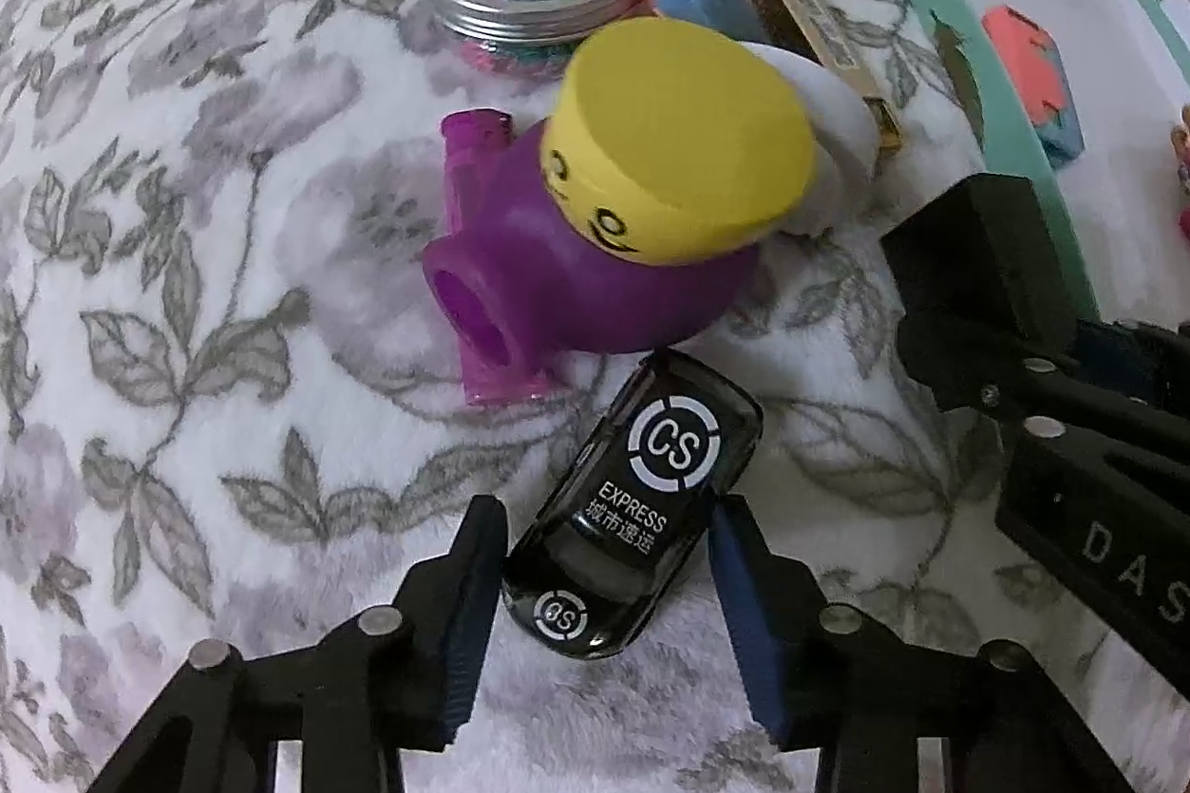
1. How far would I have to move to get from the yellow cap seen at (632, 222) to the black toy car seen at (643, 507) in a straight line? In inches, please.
2
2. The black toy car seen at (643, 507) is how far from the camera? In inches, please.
4
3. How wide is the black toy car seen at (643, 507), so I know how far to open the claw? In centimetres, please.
3
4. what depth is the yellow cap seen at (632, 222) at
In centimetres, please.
8
